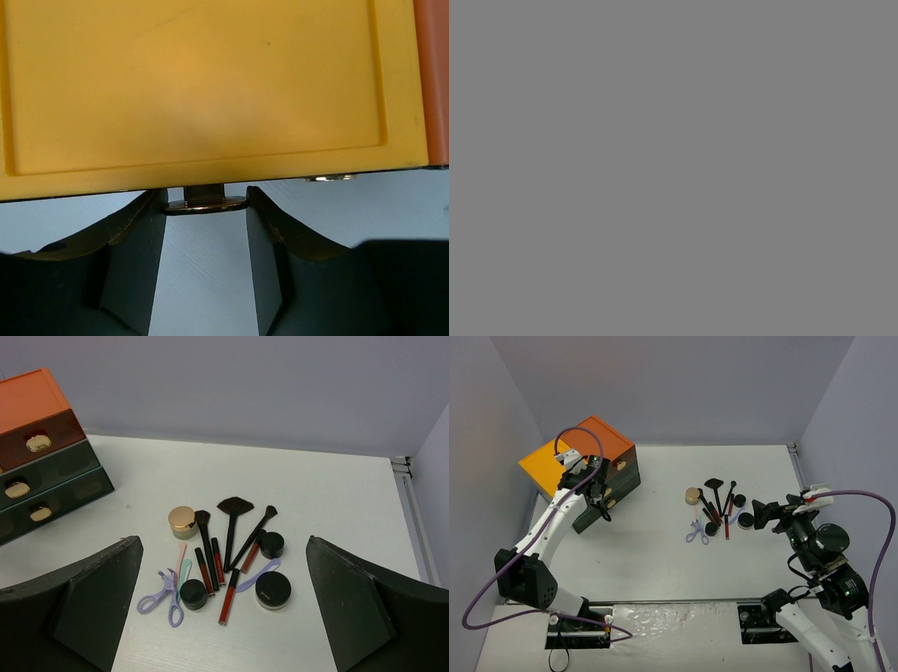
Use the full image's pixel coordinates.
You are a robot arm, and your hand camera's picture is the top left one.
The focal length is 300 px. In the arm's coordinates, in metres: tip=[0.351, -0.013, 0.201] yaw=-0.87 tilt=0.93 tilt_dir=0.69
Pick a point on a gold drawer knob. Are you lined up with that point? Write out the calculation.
Gold drawer knob: at (206, 204)
Going straight down, the gripper lands at: (207, 191)
Gap right in the picture ≈ 0.000 m
Gap up in the picture ≈ -0.004 m
Picture right, in the arm's axes = (cos(yaw), sin(yaw)) = (cos(-0.87), sin(-0.87)) = (0.645, -0.764)
Picture up, in the arm's axes = (-sin(yaw), cos(yaw)) = (0.764, 0.645)
Move = gap right · picture right + gap up · picture up = 0.000 · (0.645, -0.764) + (-0.004) · (0.764, 0.645) = (-0.003, -0.003) m
New position = tip + move = (0.351, -0.013) + (-0.003, -0.003) = (0.348, -0.016) m
Distance to move = √((-0.003)² + (-0.003)²) = 0.004 m
Lined up (within 0.02 m)? 0.004 < 0.02, so yes
